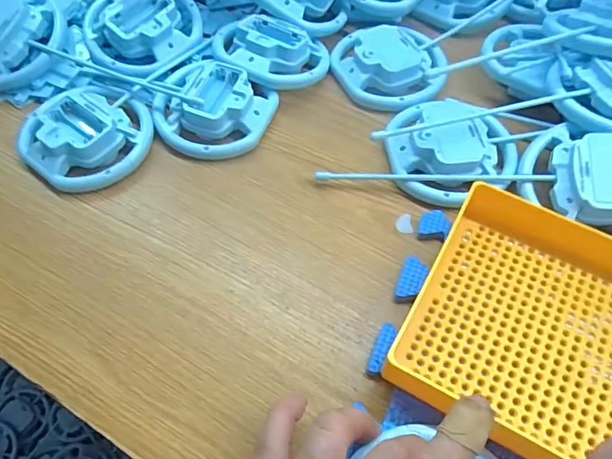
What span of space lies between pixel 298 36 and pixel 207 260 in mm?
233

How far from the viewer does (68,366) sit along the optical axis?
29.2 centimetres

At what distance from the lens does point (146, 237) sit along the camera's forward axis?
34.9cm

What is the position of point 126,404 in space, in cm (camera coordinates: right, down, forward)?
(-10.9, 10.6, 28.0)

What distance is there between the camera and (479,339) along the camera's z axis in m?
0.295

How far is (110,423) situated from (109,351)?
45 mm

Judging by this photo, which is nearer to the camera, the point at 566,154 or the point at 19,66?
the point at 566,154

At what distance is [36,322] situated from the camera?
0.308 meters

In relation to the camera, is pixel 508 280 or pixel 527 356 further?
pixel 508 280

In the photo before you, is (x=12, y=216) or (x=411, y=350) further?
(x=12, y=216)

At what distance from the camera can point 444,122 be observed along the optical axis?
38.6cm

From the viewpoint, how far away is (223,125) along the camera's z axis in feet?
1.302

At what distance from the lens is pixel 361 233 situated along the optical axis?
361 mm

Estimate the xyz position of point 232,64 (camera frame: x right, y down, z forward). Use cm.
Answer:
(-6.5, -14.4, 42.0)

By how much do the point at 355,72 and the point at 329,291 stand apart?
0.722ft

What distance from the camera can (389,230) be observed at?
0.362m

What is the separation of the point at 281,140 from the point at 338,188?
0.224 feet

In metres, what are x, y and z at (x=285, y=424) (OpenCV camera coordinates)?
(-0.011, 0.101, 0.242)

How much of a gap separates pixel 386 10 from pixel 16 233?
1.271ft

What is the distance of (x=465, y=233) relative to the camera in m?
0.340

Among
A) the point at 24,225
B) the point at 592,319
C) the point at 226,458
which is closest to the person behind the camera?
the point at 226,458

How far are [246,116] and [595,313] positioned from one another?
29.0 cm

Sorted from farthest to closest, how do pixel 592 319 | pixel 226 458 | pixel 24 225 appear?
pixel 24 225, pixel 592 319, pixel 226 458
